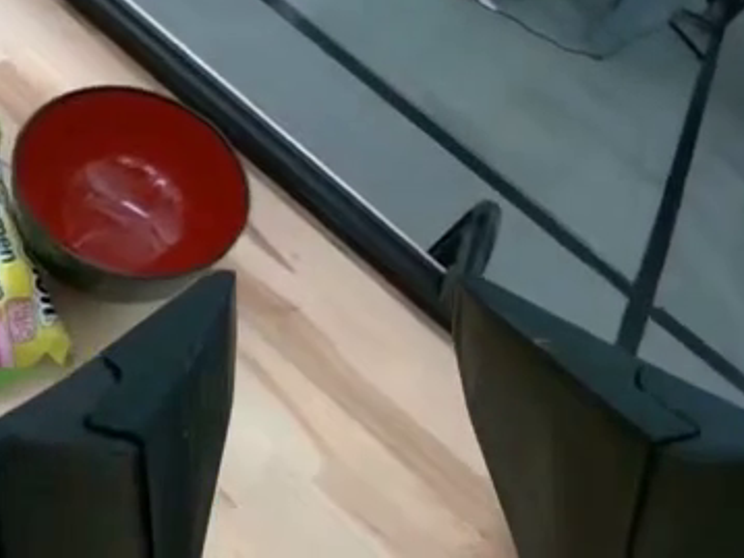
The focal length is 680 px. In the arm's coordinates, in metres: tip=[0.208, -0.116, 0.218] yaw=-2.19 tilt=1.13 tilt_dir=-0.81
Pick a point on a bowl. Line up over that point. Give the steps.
Bowl: pixel (125, 200)
Spot straight below the gripper: below the image
Offset right in the image ~ -0.024 m
Offset up in the image ~ 0.168 m
Image right, in the arm's axes = (cos(yaw), sin(yaw)) = (cos(-2.19), sin(-2.19)) = (-0.580, -0.814)
Image up, in the arm's axes = (-sin(yaw), cos(yaw)) = (0.814, -0.580)
Move = offset right * image right + offset up * image up = -0.024 * (-0.580, -0.814) + 0.168 * (0.814, -0.580) = (0.151, -0.078) m
New position = tip + move = (0.208, -0.116) + (0.151, -0.078) = (0.359, -0.194) m
Distance to move = sqrt(0.151**2 + (-0.078)**2) = 0.170 m
Lined up before the move (within 0.02 m)? 0.170 >= 0.02, so no
